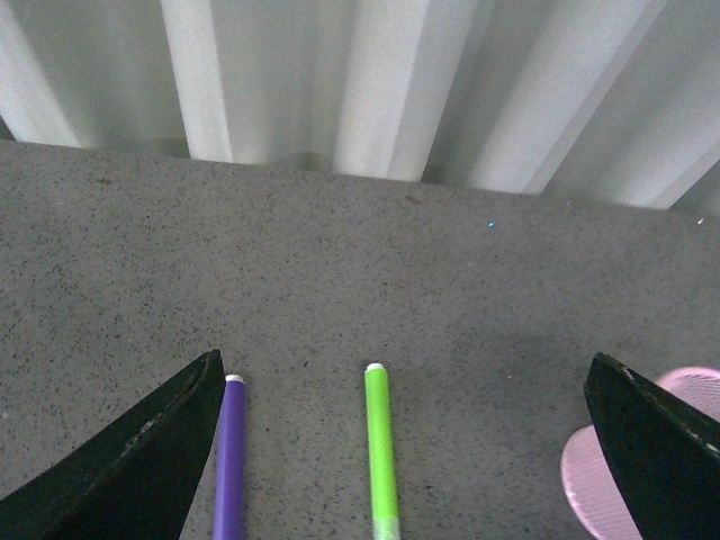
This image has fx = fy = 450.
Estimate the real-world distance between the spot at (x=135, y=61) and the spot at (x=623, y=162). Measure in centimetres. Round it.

50 centimetres

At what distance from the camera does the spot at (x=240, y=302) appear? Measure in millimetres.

341 millimetres

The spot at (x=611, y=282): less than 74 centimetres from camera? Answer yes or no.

yes

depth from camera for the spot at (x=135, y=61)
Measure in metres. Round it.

0.40 metres

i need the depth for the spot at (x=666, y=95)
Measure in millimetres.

425 millimetres

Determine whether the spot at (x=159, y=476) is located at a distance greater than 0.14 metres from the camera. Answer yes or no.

no

